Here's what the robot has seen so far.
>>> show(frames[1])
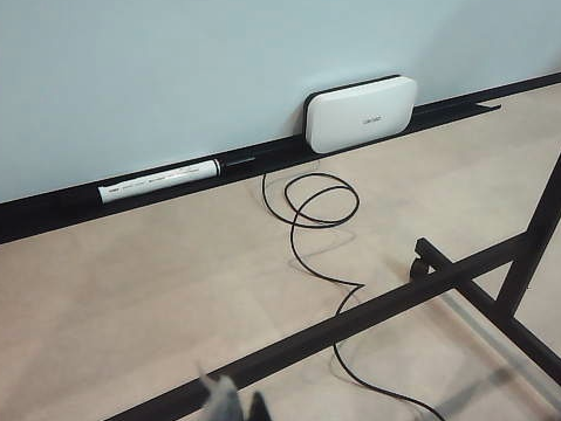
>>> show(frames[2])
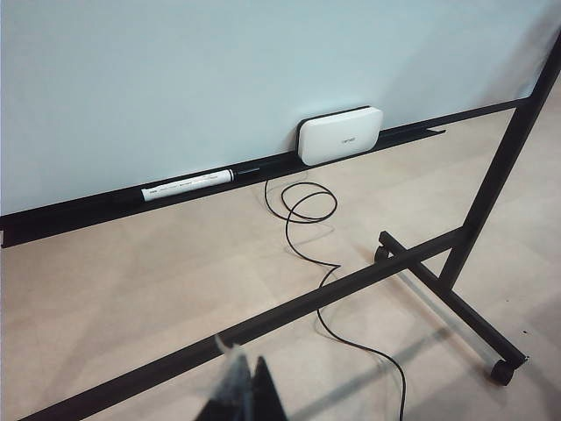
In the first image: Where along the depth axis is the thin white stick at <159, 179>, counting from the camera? Roughly 18.6 inches
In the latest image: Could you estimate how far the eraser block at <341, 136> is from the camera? Roughly 20.9 inches
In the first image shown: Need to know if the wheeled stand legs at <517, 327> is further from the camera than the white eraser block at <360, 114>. Yes
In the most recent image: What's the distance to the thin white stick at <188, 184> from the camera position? Roughly 18.4 inches
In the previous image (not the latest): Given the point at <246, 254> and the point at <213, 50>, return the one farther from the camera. The point at <246, 254>
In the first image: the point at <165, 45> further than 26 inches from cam No
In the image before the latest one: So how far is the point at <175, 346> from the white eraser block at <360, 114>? Roughly 31.8 inches
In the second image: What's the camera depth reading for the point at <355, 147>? Roughly 21.7 inches
